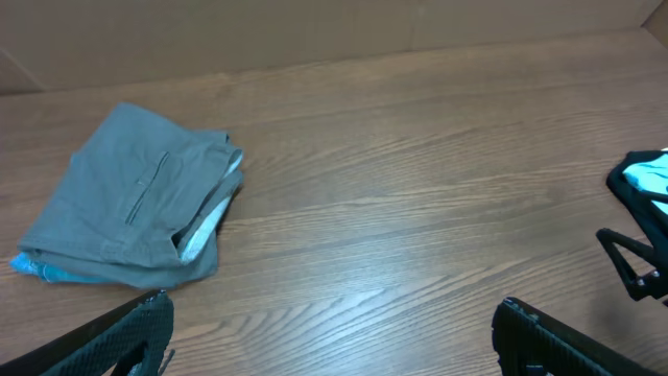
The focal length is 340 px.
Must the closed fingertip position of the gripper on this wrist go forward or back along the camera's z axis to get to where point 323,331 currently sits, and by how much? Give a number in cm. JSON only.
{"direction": "forward", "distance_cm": 40.5}

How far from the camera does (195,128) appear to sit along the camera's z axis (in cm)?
67.6

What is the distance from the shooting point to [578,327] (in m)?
0.52

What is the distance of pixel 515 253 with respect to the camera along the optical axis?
0.58m

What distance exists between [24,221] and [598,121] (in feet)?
3.72

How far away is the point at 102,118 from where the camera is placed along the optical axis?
2.229 ft

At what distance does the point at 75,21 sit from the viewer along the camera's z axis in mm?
597

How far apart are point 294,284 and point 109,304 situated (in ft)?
0.92

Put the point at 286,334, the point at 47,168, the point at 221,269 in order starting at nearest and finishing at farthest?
the point at 286,334 < the point at 221,269 < the point at 47,168

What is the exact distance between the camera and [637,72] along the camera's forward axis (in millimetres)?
826

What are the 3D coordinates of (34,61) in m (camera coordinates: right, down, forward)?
(-0.579, -0.247, 0.647)

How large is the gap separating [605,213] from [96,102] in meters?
1.03

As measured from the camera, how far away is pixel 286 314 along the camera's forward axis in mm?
510

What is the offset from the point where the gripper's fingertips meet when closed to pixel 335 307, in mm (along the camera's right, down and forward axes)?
(1, 147, 423)

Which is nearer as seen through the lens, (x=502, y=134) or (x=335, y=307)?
(x=335, y=307)

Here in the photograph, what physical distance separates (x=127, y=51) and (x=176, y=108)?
138 mm

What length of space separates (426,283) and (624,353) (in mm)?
306

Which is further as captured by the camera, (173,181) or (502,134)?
(502,134)

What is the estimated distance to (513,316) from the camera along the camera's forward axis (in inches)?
3.38

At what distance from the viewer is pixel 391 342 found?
49.8 centimetres

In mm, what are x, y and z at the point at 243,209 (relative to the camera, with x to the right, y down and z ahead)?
(-161, 36, 594)

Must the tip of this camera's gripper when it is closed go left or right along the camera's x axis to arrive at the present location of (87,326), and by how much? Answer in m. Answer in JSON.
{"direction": "left", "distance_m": 0.050}

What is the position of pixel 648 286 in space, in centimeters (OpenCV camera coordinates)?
(33.2, 10.4, 35.6)

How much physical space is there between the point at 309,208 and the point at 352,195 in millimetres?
81

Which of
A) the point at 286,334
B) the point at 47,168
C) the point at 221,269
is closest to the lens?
the point at 286,334

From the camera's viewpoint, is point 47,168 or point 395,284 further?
point 47,168

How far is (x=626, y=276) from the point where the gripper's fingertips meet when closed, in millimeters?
437
